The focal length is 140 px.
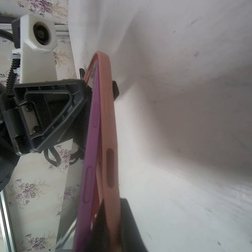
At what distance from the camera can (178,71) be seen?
0.354 ft

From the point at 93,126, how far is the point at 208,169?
3.25 inches

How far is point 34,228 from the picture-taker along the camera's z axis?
0.601m

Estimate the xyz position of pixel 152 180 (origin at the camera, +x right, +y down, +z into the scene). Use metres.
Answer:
(0.030, 0.060, 0.171)

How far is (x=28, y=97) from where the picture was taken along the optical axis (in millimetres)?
138

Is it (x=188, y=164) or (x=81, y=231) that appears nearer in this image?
(x=81, y=231)

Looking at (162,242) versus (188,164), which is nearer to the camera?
(188,164)

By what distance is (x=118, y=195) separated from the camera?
0.077m

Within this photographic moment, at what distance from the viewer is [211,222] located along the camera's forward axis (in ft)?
0.357

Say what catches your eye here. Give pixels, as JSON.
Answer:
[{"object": "case wall", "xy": [108, 130]}]

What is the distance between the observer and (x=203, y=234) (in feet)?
0.386

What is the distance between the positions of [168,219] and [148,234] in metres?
0.078

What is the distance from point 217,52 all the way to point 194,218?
0.115 metres

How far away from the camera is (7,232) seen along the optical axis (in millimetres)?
530

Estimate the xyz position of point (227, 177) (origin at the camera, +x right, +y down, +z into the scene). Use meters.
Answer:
(0.060, 0.029, 0.093)

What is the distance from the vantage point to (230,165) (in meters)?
0.090

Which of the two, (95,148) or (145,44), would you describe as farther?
(145,44)

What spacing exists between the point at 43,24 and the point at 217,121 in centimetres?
20.8
